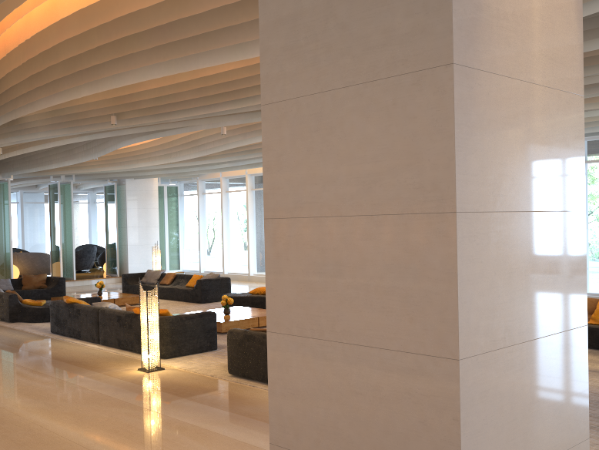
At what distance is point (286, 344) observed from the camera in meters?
3.66

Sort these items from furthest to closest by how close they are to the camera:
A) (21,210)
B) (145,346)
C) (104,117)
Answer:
(21,210) → (104,117) → (145,346)

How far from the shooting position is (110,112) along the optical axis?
429 inches

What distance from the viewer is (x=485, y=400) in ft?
9.89

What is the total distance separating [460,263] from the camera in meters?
2.89

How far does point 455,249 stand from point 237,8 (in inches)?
162

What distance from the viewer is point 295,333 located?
3.61 metres

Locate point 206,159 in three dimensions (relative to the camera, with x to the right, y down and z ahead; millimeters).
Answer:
(-2446, -1733, 18034)

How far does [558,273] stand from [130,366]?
6.82m

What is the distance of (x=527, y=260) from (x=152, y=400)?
200 inches

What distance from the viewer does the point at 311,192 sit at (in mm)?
3507

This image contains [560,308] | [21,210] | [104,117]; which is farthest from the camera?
[21,210]

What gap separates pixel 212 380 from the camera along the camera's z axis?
320 inches

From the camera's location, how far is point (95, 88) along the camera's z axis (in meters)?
8.38

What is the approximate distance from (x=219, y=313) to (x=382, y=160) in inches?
382

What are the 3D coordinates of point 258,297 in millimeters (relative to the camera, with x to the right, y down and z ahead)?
(-877, 1549, 14500)

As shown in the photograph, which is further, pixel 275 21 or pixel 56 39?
pixel 56 39

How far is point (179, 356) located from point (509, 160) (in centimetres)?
723

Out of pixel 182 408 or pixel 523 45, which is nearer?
pixel 523 45

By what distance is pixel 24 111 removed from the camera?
9.87 meters

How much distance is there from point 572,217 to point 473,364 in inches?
45.8

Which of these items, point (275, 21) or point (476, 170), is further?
point (275, 21)

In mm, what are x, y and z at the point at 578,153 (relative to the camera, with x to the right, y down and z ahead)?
(1502, -383, 3681)
